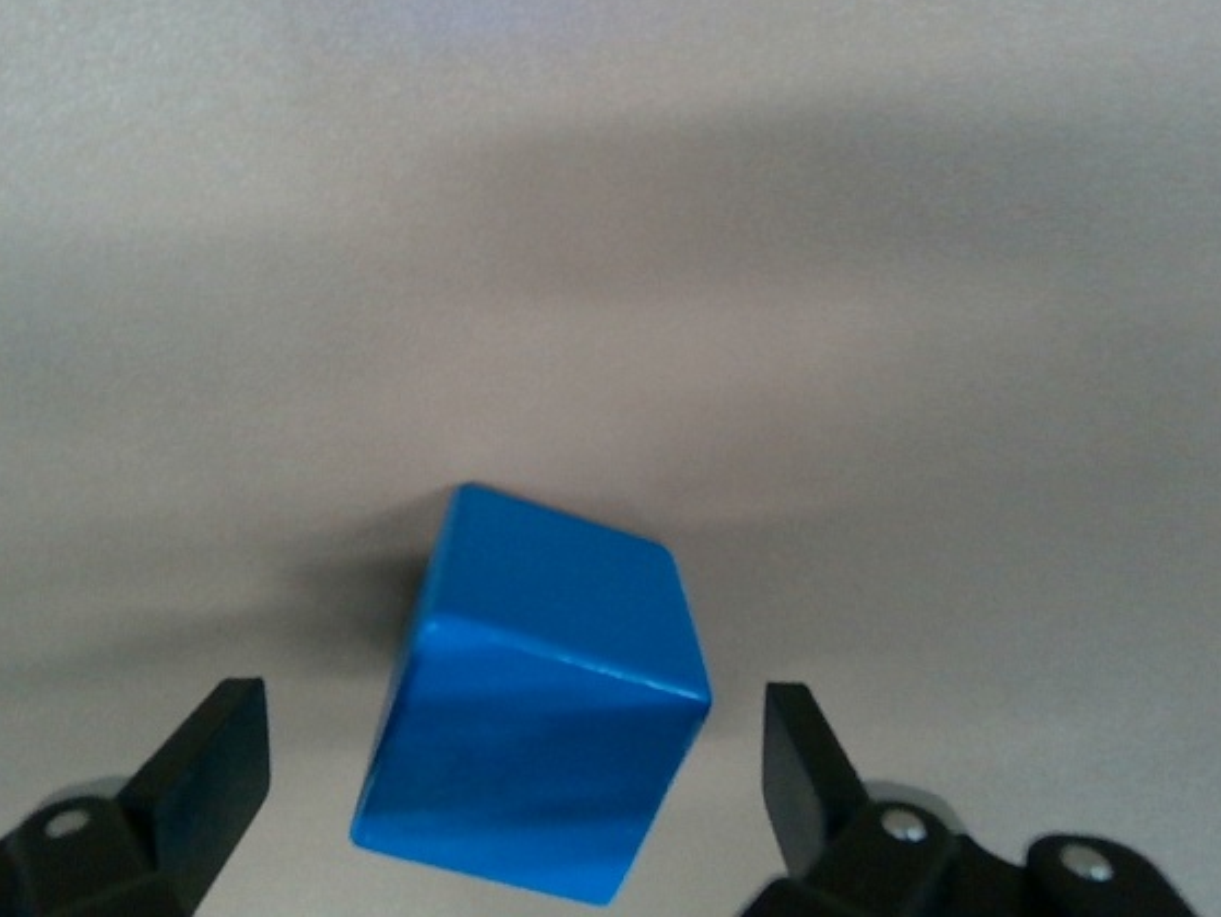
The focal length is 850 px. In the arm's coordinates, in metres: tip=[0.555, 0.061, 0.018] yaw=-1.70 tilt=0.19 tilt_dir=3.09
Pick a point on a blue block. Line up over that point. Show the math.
Blue block: pixel (548, 692)
Spot straight below the gripper: (525, 703)
Offset right in the image ≈ 0.004 m
Offset up in the image ≈ 0.022 m
Image right, in the arm's axes = (cos(yaw), sin(yaw)) = (cos(-1.70), sin(-1.70)) = (-0.129, -0.992)
Image up, in the arm's axes = (-sin(yaw), cos(yaw)) = (0.992, -0.129)
Move = offset right · image right + offset up · image up = 0.004 · (-0.129, -0.992) + 0.022 · (0.992, -0.129) = (0.021, -0.007) m
Goal = tip + move = (0.555, 0.061) + (0.021, -0.007) = (0.576, 0.054) m
Length of the move = √(0.021² + (-0.007)²) = 0.022 m
Lined up before moving (within 0.02 m)? 0.022 ≥ 0.02, so no
